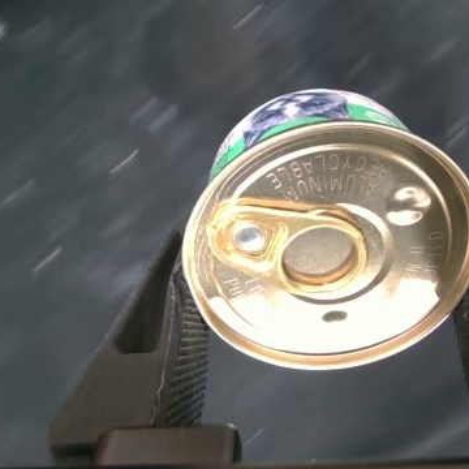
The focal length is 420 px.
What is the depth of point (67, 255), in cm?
16.7
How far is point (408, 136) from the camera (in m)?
0.09
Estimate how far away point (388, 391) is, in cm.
24.6
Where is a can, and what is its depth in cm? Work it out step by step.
Position in the image: (335, 236)
Edges: (209, 184), (462, 292)
Apparent size = √((462 − 209)² + (292 − 184)²) = 275 px
True size ≈ 6.6 cm
Distance = focal length × true size / apparent size = 420 × 6.6 / 275 = 10.1 cm
